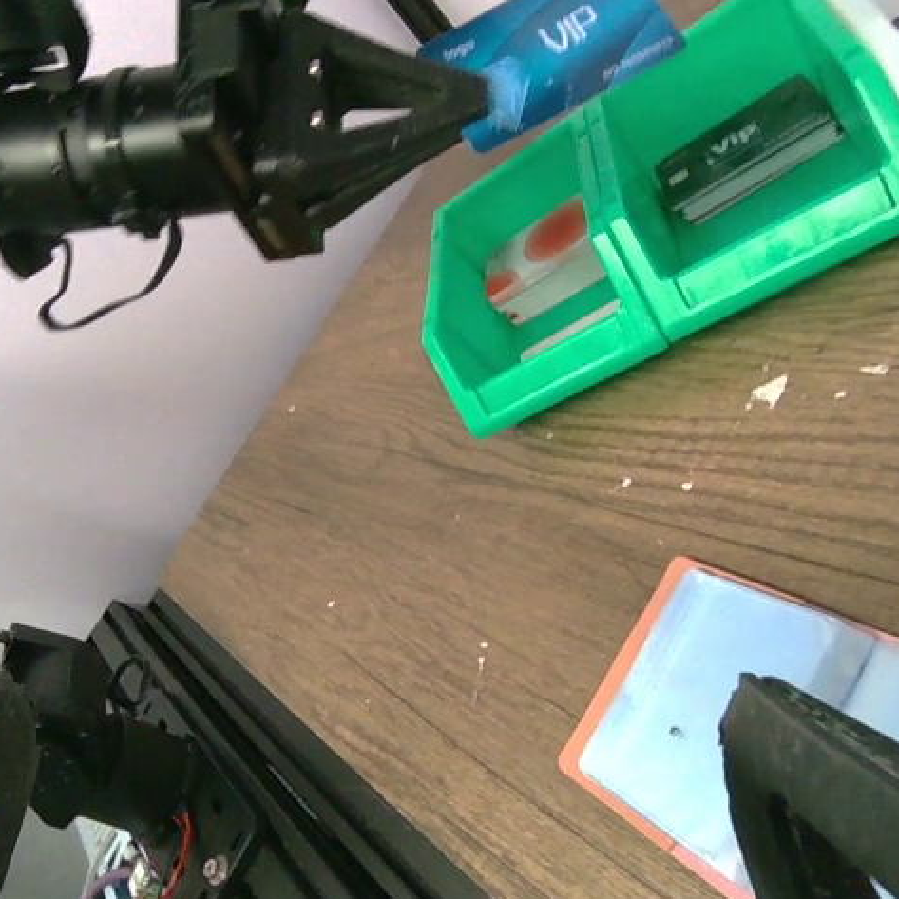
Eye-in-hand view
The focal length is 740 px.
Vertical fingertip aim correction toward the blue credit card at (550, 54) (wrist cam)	Up.
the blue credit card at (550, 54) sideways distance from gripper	Right by 6.3 centimeters.
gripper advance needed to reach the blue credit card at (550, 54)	23.7 centimeters.
